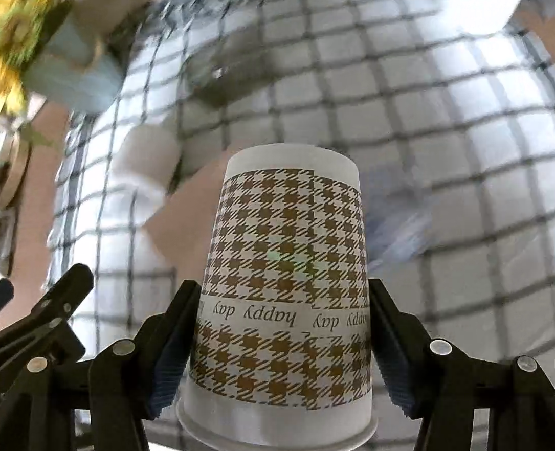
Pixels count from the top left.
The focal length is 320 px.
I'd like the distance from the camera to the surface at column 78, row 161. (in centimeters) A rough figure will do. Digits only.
41
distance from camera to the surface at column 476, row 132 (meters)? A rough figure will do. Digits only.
0.24
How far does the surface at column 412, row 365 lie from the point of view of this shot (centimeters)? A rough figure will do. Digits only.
7
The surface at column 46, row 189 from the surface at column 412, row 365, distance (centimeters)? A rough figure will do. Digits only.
58
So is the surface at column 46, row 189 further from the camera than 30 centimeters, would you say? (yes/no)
yes
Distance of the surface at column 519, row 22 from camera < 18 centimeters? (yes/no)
no
